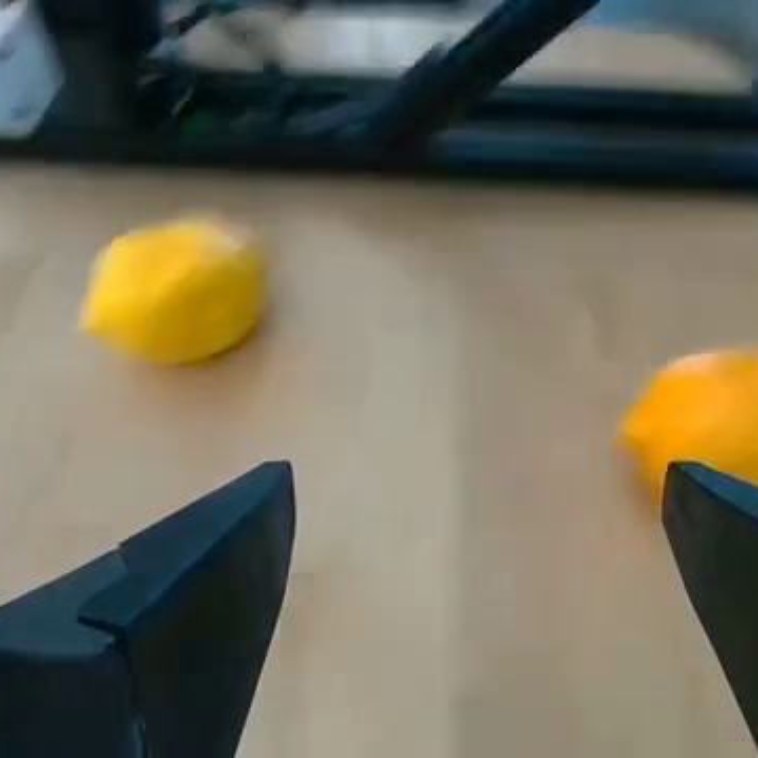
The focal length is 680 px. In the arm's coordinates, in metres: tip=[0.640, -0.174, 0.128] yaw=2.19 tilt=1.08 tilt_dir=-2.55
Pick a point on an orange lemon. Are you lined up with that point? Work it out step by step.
Orange lemon: pixel (737, 422)
Spot straight below the gripper: (436, 720)
Gap right in the picture ~ 0.092 m
Gap up in the picture ~ 0.073 m
Picture right, in the arm's axes = (cos(yaw), sin(yaw)) = (cos(2.19), sin(2.19)) = (-0.580, 0.814)
Picture up, in the arm's axes = (-sin(yaw), cos(yaw)) = (-0.814, -0.580)
Move = gap right * picture right + gap up * picture up = 0.092 * (-0.580, 0.814) + 0.073 * (-0.814, -0.580) = (-0.113, 0.033) m
New position = tip + move = (0.640, -0.174) + (-0.113, 0.033) = (0.527, -0.141) m
Distance to move = sqrt((-0.113)**2 + 0.033**2) = 0.118 m
Lined up (within 0.02 m)? 0.118 >= 0.02, so no
